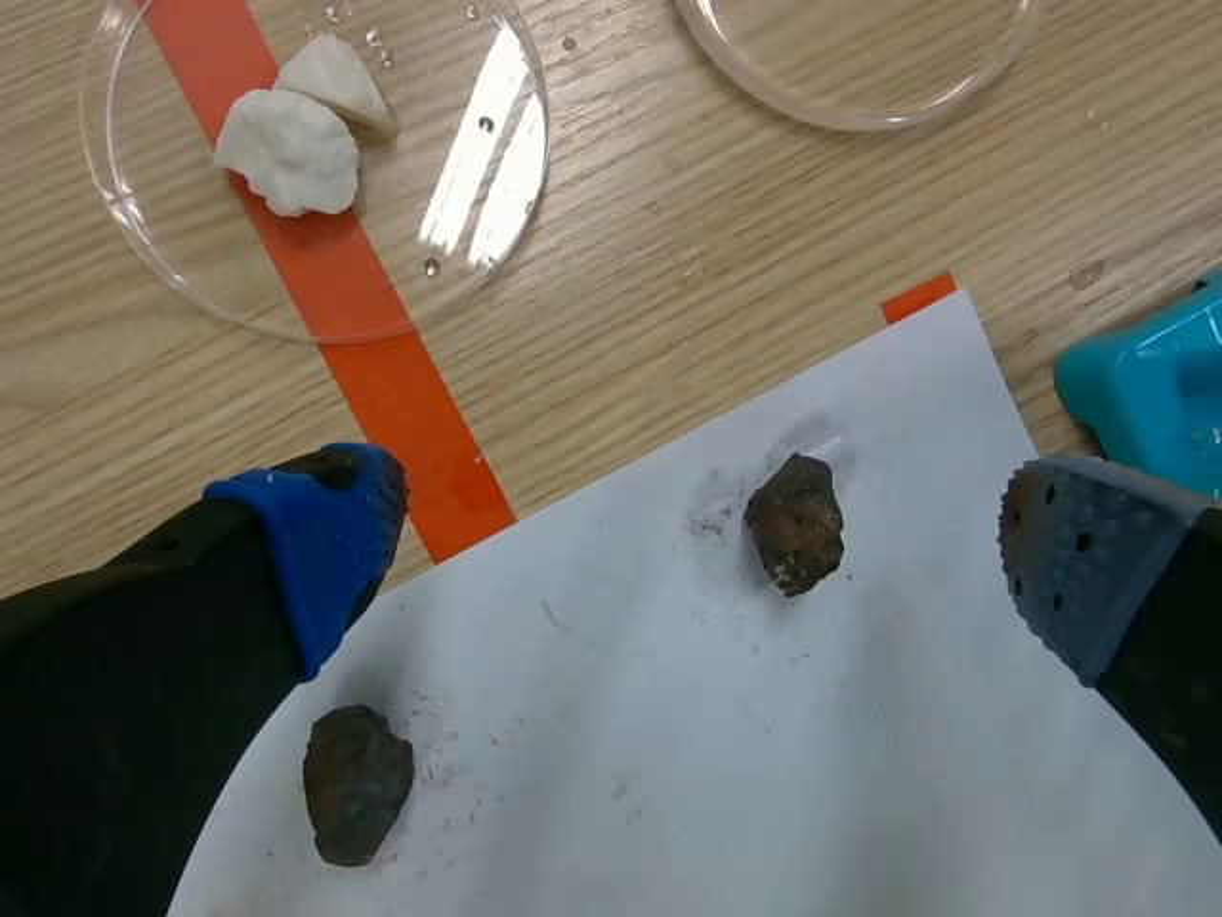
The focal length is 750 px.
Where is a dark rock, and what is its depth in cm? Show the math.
Location: (793, 520)
Endpoints: (777, 470), (822, 580)
Apparent span = sqrt((822 - 777)^2 + (580 - 470)^2) = 119 px
Real span ≈ 2.4 cm
Distance = focal length * real span / apparent span = 750 * 2.4 / 119 = 15.1 cm
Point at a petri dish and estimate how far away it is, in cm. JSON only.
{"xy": [191, 249], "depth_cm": 15.6}
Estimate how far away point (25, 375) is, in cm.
15.1
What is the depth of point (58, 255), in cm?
15.3
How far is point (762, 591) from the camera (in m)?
0.169
